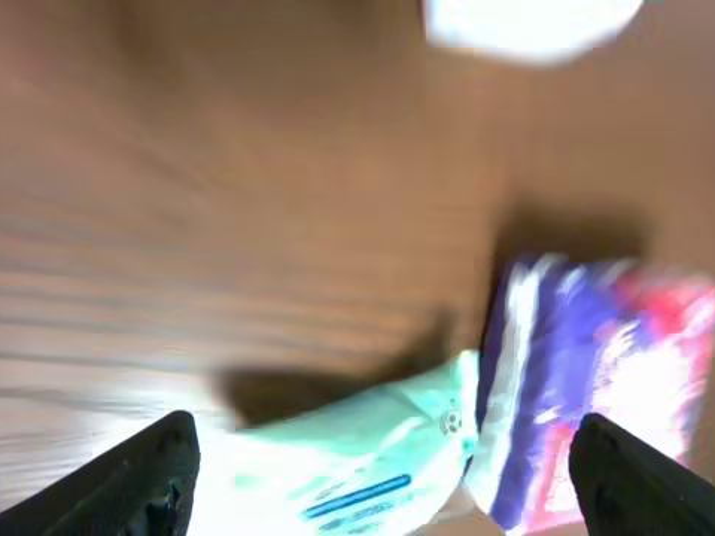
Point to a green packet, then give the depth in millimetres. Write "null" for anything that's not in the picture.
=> (347, 480), 193 mm
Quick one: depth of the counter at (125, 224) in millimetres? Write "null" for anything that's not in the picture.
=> The distance between the camera and the counter at (125, 224) comes out to 184 mm.
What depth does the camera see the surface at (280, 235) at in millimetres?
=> Seen from the camera, the surface at (280, 235) lies at a depth of 207 mm.
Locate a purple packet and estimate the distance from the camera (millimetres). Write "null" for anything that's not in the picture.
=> (602, 389), 212 mm
